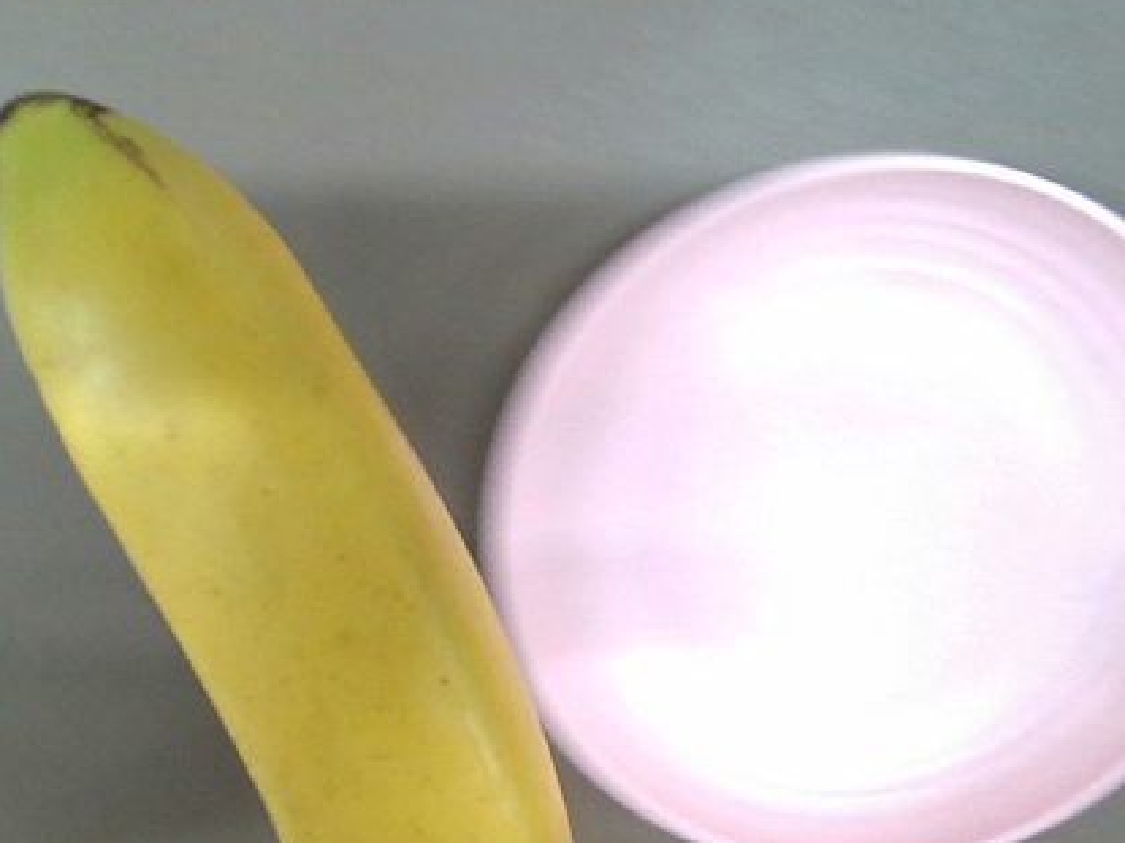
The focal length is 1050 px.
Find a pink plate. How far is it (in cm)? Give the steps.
Pixel: (882, 502)
Opposite edges: (751, 182), (1016, 838)
Size in pixels = √((1016 - 751)² + (838 - 182)²) = 708 px
Physical size ≈ 19.3 cm
Depth = focal length × physical size / size in pixels = 1050 × 19.3 / 708 = 28.6 cm
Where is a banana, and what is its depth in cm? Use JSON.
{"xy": [267, 500], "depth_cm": 11.6}
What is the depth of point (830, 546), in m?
0.29
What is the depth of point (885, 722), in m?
0.30
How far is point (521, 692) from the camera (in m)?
0.13
